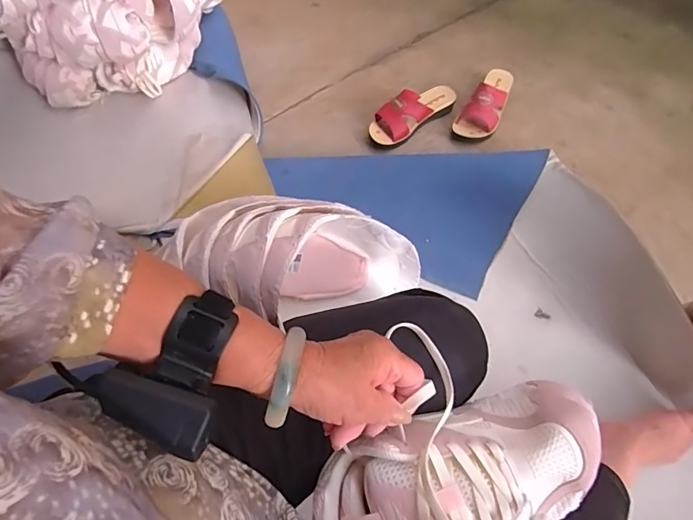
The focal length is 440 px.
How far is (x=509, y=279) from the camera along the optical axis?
2.675 feet

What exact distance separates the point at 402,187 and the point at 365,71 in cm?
39.8

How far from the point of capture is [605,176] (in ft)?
2.947

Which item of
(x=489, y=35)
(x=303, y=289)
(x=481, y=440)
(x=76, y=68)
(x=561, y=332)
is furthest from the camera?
(x=489, y=35)

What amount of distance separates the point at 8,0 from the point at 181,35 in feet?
1.025

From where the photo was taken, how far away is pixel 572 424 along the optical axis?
1.107 ft

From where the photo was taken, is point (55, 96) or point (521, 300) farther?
point (55, 96)

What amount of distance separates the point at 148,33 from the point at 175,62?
3.08 inches

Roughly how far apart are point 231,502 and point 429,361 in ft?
0.615

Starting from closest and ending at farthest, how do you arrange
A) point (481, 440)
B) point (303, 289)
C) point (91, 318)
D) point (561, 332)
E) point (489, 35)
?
point (91, 318)
point (481, 440)
point (303, 289)
point (561, 332)
point (489, 35)

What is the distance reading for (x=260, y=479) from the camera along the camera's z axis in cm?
33.8

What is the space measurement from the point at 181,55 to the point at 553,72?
88.5 centimetres

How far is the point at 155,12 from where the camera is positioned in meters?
0.987

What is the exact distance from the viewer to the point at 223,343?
0.879 feet

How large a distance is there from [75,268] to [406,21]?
1.151 m

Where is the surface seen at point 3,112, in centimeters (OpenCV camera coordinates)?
(-83.5, -35.8, 106.5)

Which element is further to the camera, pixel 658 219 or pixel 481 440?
pixel 658 219

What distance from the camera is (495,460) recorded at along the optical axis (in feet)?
1.078

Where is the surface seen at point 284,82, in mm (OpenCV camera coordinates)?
(-151, -435, 1072)

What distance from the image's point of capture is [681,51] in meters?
1.044

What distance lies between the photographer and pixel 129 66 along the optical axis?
1006 mm

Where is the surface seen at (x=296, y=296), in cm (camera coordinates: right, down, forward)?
(-6.0, 4.4, 52.6)

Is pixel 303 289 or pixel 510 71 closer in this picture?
pixel 303 289
